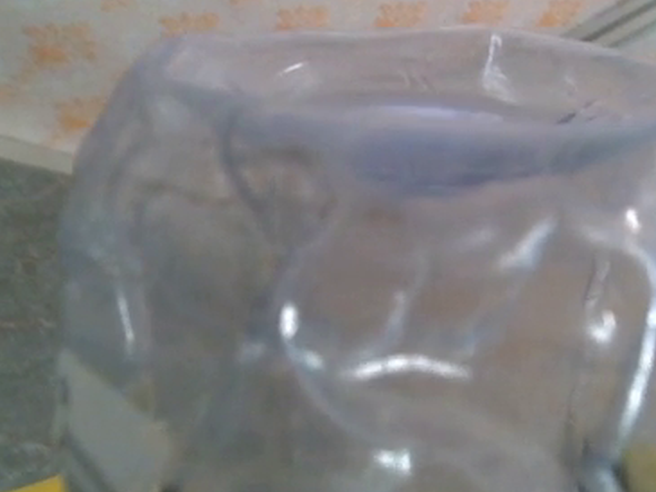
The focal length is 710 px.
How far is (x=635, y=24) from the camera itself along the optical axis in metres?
0.709

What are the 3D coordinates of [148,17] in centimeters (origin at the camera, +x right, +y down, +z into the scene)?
(-13.4, -17.2, 53.1)

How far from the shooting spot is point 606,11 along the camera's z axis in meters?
0.719

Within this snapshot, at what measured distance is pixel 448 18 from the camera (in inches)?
25.61

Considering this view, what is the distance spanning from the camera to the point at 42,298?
1.773 feet

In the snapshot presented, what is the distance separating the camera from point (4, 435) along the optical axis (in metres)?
0.471

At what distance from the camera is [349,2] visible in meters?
0.586

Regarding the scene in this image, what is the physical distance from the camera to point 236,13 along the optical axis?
556mm

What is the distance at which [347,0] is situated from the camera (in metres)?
0.582

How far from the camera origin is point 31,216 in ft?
1.862
